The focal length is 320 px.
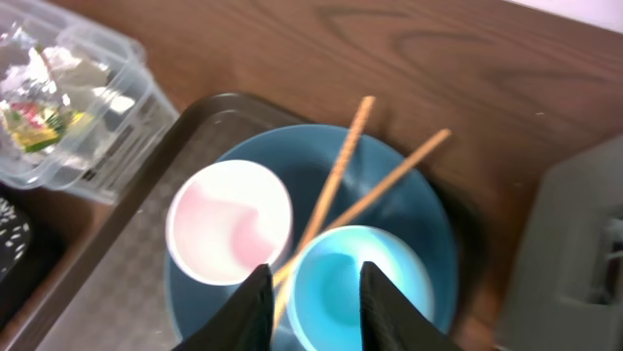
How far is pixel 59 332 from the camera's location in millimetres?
261

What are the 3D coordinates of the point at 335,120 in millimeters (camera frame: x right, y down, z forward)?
(27, -54, 316)

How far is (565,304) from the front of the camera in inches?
7.20

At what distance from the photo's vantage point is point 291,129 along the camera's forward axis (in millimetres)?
256

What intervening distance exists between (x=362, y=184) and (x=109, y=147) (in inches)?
8.25

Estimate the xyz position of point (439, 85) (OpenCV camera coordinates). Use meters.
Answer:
(0.133, -0.090, 0.320)

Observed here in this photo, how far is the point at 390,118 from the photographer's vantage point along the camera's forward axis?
1.024ft

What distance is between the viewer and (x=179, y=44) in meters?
0.370

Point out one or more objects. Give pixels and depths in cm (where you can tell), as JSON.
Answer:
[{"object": "pink cup", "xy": [229, 223]}, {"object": "light blue cup", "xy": [326, 268], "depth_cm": 24.5}, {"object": "grey rack", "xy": [574, 245], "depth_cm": 20.0}, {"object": "blue plate", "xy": [283, 146], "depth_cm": 26.5}, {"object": "brown serving tray", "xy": [147, 185], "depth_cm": 29.9}]

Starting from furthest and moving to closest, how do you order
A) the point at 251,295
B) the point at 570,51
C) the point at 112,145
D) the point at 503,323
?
1. the point at 570,51
2. the point at 112,145
3. the point at 503,323
4. the point at 251,295

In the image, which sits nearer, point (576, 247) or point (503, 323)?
point (576, 247)

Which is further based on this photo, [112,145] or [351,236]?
[112,145]

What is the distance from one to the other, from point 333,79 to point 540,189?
21.8 centimetres

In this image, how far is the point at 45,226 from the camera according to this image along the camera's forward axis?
11.69 inches

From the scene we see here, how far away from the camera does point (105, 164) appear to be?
10.13 inches

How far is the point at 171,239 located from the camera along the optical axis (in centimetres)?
19.2

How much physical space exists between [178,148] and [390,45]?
24.9 centimetres

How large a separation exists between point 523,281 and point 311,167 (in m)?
0.184
